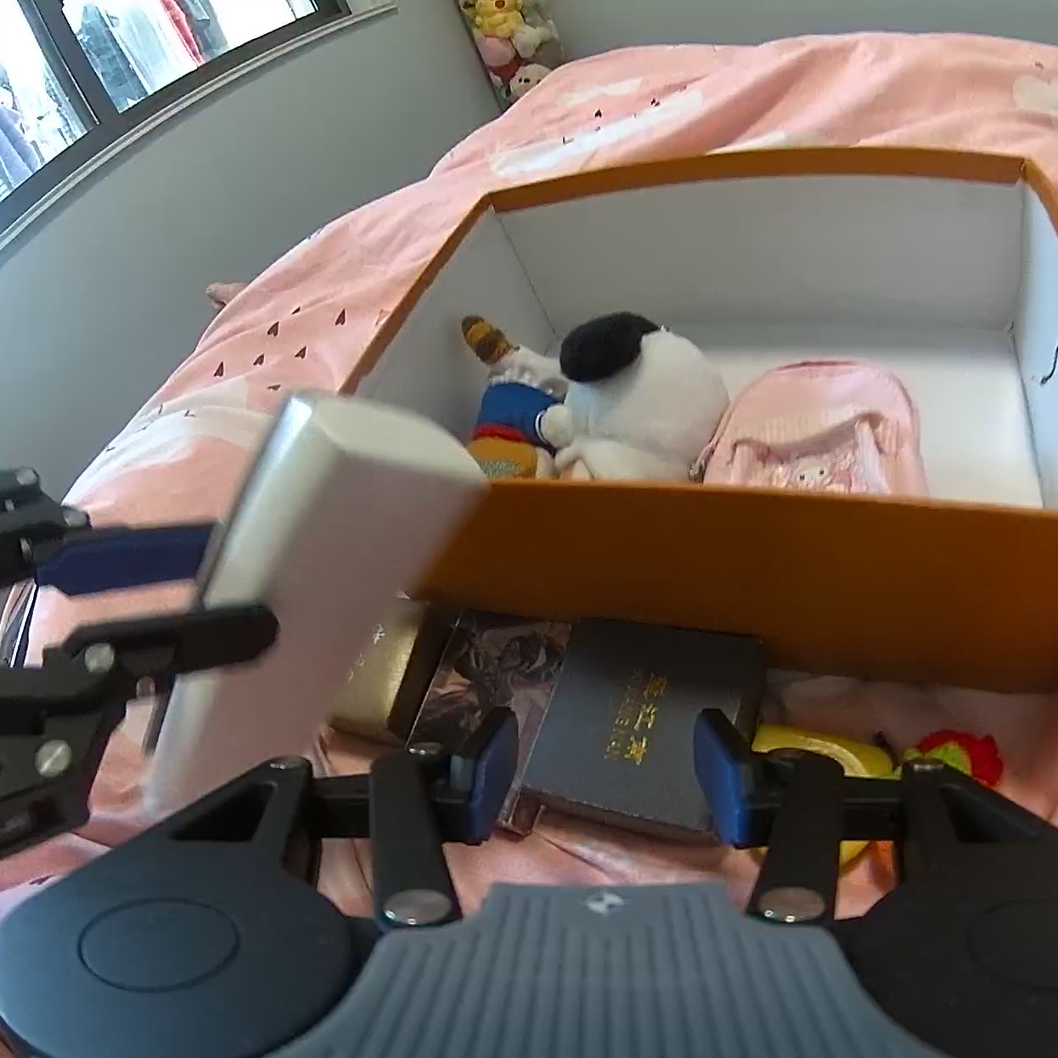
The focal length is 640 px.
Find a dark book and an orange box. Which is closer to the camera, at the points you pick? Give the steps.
Dark book: pixel (651, 722), depth ≈ 21.2 cm
Orange box: pixel (787, 559), depth ≈ 17.1 cm
Compare the depths: 17.1 < 21.2
Closer: orange box
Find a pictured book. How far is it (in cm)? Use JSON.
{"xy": [491, 669], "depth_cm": 25.7}
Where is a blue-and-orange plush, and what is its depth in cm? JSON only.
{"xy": [507, 423], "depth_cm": 28.9}
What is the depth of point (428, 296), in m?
0.280
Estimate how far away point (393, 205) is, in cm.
53.1
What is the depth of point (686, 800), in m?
0.197
